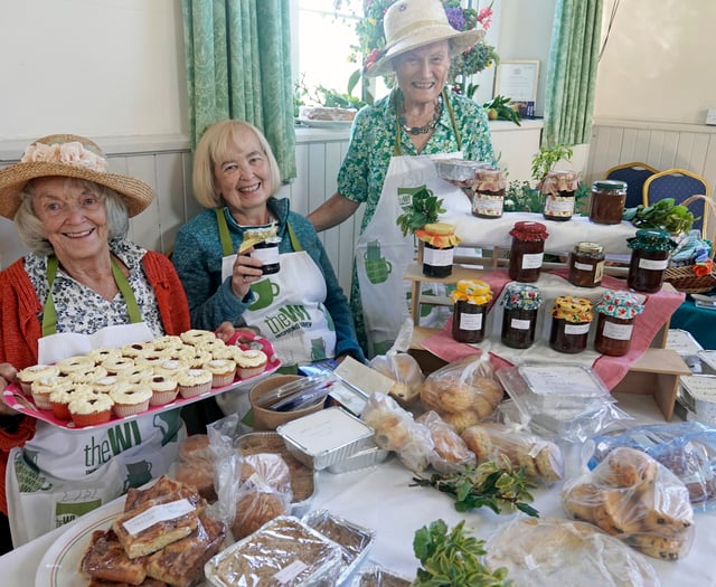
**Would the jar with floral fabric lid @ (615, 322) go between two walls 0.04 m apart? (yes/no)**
No.

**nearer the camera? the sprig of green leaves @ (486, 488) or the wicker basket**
The sprig of green leaves.

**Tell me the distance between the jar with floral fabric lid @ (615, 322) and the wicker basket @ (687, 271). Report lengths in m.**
0.83 m.

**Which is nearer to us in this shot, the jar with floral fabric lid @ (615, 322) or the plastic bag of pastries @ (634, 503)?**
The plastic bag of pastries.

